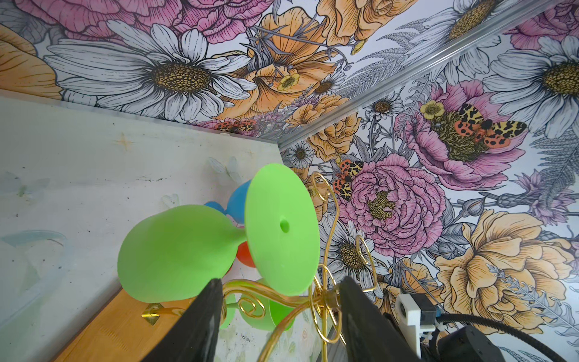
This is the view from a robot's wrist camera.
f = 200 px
Determine whether the point at (353, 166) is positioned farther from the camera than the point at (69, 213).
Answer: Yes
Could you work out the distance between the point at (353, 166) and the point at (69, 213)? Report lengths in inches.
Answer: Around 30.9 inches
closer to camera: the point at (435, 158) or the point at (302, 252)?
Answer: The point at (302, 252)
the depth at the point at (369, 97)? Report lengths in inches.
Answer: Around 29.1 inches
distance camera the point at (104, 187)
Report lengths in inches.
Answer: Around 13.5 inches
depth of the point at (194, 170)
Report lengths in inches.
Answer: Around 19.7 inches
How far apart are the point at (104, 187) and the point at (435, 158) in real space, point to point? Report lengths in inches.
Answer: Around 34.3 inches
